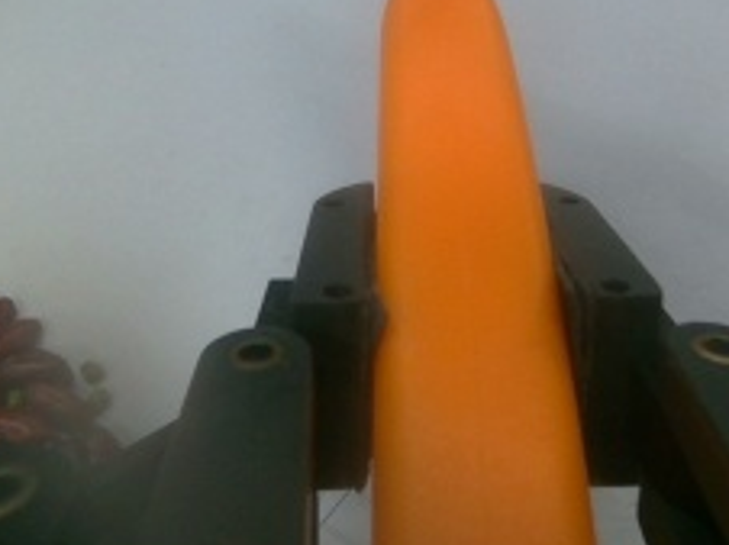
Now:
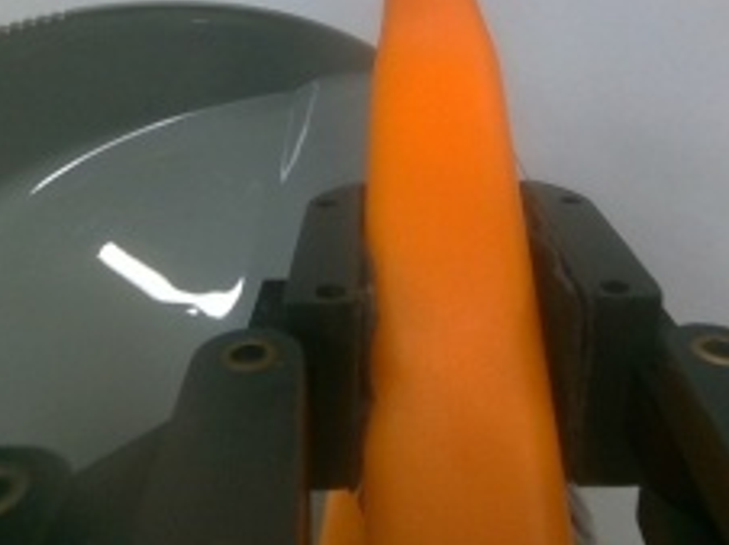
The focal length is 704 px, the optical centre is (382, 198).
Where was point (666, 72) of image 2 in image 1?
[288, 99]
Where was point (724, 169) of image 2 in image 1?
[296, 189]
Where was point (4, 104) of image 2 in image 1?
out of view
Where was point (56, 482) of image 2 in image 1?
on the gripper
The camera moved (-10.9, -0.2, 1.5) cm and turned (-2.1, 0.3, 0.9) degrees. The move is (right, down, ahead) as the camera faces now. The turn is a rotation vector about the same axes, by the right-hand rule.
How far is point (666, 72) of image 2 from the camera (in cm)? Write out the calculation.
In image 1: (288, 99)
Lens distortion: small
With the camera's turn undone = (288, 99) rotated by (2.1, -0.3, -0.9) degrees = (282, 74)
Shift in x = 282 − 666 = -384 px
Pixels from centre = 282 − 382 = -100 px
Depth = (focal length × move right − pixels from centre × move ahead) ÷ shift = (704 × (-10.9) − (-100) × 1.5) ÷ (-384) = (-7673.6 − (-150)) ÷ (-384) = -7523.6 ÷ (-384) = 19.6 cm
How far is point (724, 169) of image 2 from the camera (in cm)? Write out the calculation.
In image 1: (296, 189)
Lens distortion: small
With the camera's turn undone = (296, 189) rotated by (2.1, -0.3, -0.9) degrees = (292, 165)
Shift in x = 292 − 724 = -432 px
Pixels from centre = 292 − 382 = -90 px
Depth = (focal length × move right − pixels from centre × move ahead) ÷ shift = (704 × (-10.9) − (-90) × 1.5) ÷ (-432) = (-7673.6 − (-135)) ÷ (-432) = -7538.6 ÷ (-432) = 17.5 cm
